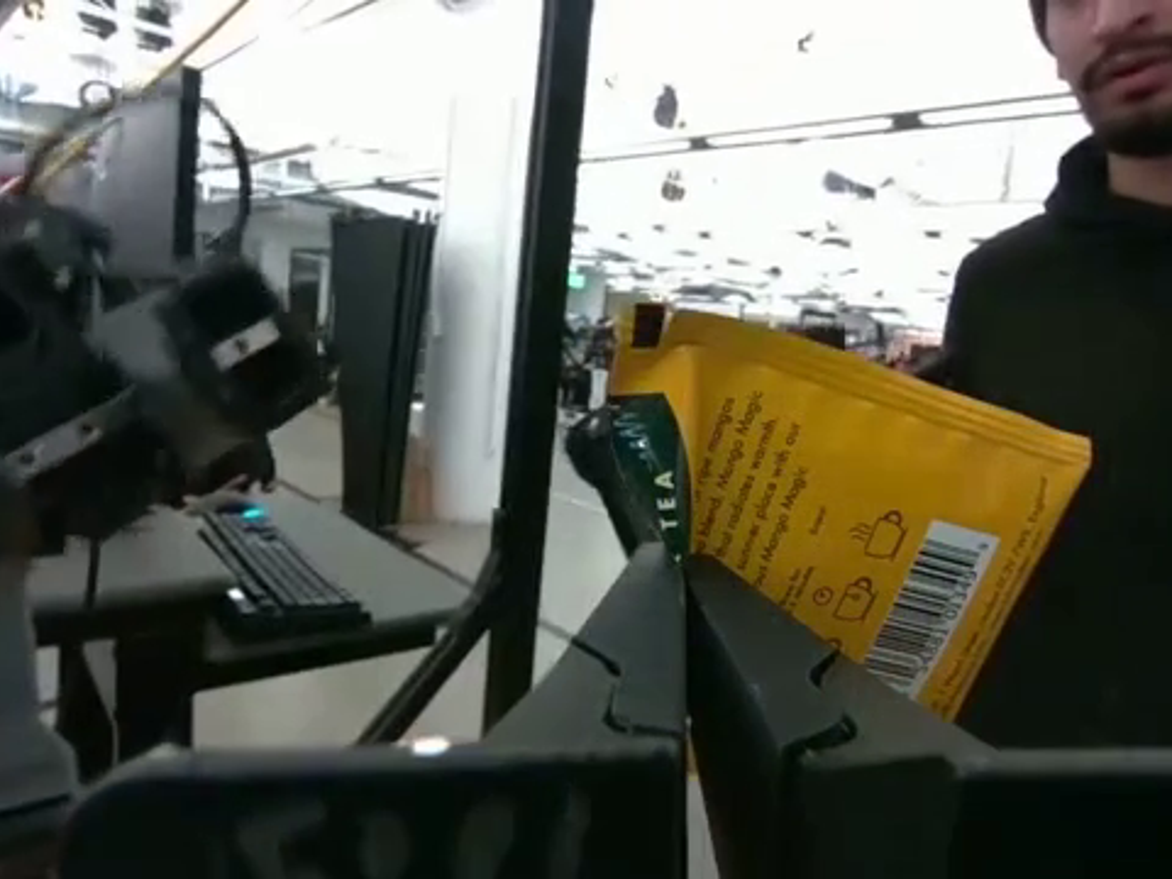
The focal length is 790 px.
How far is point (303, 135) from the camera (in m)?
4.269
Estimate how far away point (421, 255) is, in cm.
370.9
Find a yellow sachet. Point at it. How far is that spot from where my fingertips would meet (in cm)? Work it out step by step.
Where the fingertips would meet: pixel (691, 585), depth ~ 11.0 cm
Yellow sachet: pixel (885, 489), depth ~ 11.6 cm
Ahead = object depth - fingertip depth = 11.6 - 11.0 = 0.6 cm
Right of the fingertips ~ 2.9 cm
Down from the fingertips ~ -1.3 cm
Total distance = sqrt(ahead**2 + right**2 + down**2) = sqrt(0.6**2 + 2.9**2 + (-1.3)**2) = 3.2 cm
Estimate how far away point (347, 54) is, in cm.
413.3
